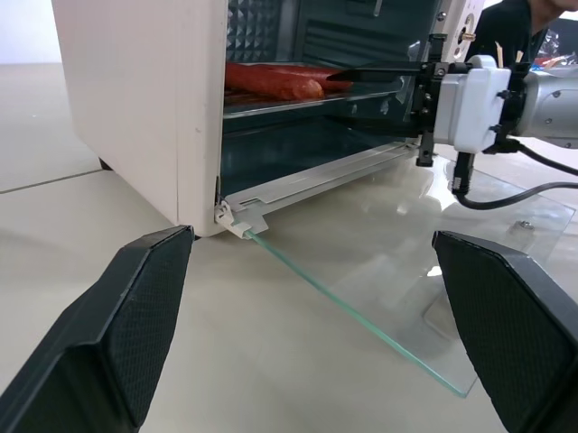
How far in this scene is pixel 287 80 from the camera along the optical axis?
28.4 centimetres

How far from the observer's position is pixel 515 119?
0.25m

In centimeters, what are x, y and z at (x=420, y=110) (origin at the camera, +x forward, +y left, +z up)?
(28.5, -10.6, 8.6)

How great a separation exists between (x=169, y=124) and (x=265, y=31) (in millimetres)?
312

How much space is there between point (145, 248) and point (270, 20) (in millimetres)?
447

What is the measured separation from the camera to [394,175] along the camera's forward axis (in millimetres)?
379

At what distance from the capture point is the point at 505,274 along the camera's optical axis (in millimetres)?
72

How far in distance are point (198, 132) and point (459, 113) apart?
7.04 inches

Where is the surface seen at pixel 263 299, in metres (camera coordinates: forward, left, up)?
(0.214, 0.015, -0.049)

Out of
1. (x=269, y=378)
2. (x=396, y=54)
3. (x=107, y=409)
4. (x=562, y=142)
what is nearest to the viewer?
(x=107, y=409)

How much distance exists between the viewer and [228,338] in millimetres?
187

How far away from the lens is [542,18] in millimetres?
940

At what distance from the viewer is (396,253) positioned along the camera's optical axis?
10.52 inches

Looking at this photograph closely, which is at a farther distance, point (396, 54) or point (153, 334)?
point (396, 54)

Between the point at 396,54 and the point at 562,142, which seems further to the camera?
the point at 396,54

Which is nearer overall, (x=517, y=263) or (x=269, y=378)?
(x=517, y=263)

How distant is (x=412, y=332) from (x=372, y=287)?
0.04 meters

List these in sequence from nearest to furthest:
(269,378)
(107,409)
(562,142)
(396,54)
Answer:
(107,409), (269,378), (562,142), (396,54)

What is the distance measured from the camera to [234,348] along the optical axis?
18.2 centimetres

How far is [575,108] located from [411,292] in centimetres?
16.8

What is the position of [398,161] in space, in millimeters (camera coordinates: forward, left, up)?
(320, -99, 50)

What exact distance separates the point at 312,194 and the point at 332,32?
0.941 ft

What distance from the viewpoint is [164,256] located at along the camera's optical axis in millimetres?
79
